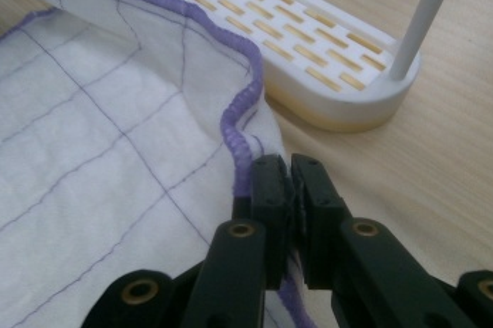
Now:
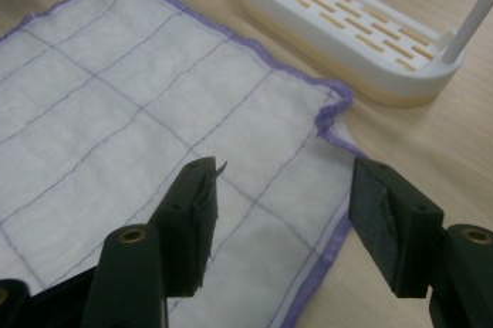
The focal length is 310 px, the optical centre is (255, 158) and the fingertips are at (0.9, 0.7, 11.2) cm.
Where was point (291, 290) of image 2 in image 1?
out of view
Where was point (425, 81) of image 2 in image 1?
[369, 105]
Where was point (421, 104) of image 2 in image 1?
[371, 128]
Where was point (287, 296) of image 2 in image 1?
out of view
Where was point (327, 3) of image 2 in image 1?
[264, 7]
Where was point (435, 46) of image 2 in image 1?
[389, 53]
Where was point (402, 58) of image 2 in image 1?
[349, 72]
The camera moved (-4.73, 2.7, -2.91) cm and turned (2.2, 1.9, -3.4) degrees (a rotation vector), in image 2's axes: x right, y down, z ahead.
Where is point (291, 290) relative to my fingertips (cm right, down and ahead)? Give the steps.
In image 1: out of view, so can't triangulate
Estimated depth ≈ 13.9 cm
Right of the camera = (x - centre x) * depth / focal length = (291 - 255) * 13.9 / 310 = 1.6 cm
Down from the camera = (y - centre y) * depth / focal length = (290 - 158) * 13.9 / 310 = 5.9 cm
Offset = (right, down, depth) - fingertips = (1.6, 5.9, 13.9) - (0.9, 0.7, 11.2) = (0.7, 5.2, 2.7) cm
Between the fingers? no
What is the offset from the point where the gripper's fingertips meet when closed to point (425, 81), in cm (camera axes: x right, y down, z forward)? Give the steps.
In image 1: (369, 105)
Lens distortion: small
Corrected for the turn = (369, 105) rotated by (-2.2, -1.9, 3.4) degrees = (359, 124)
Parallax in x = 359 - 425 = -66 px
Pixels from centre = 359 - 255 = 104 px
Depth = (focal length * move right - pixels from centre * move ahead) / parallax = (310 * (-4.73) - 104 * (-2.91)) / (-66) = (-1466.3 - (-302.64)) / (-66) = -1163.66 / (-66) = 17.6 cm
Right of the camera = (x - centre x) * depth / focal length = (425 - 255) * 17.6 / 310 = 9.7 cm
Down from the camera = (y - centre y) * depth / focal length = (81 - 158) * 17.6 / 310 = -4.4 cm
Offset = (right, down, depth) - fingertips = (9.7, -4.4, 17.6) - (0.9, 0.7, 11.2) = (8.8, -5.1, 6.4) cm
Between the fingers? no
